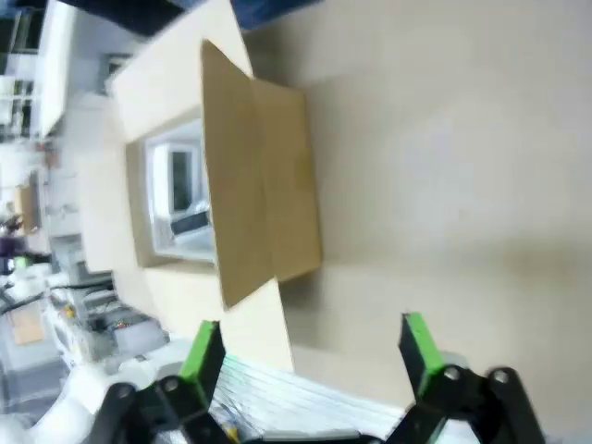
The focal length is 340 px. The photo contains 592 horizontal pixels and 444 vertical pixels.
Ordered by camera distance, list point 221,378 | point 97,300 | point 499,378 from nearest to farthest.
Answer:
1. point 499,378
2. point 221,378
3. point 97,300

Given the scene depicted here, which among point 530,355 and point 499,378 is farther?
point 530,355

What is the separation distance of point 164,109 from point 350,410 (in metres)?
0.68

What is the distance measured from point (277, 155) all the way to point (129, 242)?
37.4 centimetres

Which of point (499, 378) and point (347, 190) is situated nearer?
point (499, 378)

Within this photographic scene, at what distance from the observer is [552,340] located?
0.29 m

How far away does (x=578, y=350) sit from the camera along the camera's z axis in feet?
0.89

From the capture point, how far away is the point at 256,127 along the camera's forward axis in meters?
0.36

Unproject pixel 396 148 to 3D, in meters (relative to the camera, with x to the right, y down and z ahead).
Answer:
(0.114, -0.096, 0.381)

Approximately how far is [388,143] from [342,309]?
0.758 feet

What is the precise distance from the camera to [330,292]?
0.47 meters

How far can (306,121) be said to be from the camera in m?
0.44

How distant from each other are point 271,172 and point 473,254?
24.9 centimetres

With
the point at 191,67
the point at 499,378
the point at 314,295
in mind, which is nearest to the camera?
the point at 499,378

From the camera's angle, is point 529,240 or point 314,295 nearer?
point 529,240

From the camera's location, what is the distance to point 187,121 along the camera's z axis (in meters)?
0.46

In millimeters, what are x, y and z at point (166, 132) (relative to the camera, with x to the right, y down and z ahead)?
(-212, -152, 487)

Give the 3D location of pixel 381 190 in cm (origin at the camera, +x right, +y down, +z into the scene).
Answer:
(9.9, -4.7, 40.1)

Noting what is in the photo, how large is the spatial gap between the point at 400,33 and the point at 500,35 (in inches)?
4.92

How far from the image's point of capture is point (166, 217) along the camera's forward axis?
511 mm

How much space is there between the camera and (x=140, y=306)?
85.5 cm

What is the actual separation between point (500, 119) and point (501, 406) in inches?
12.90

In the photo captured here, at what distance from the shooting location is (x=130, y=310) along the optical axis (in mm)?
2258
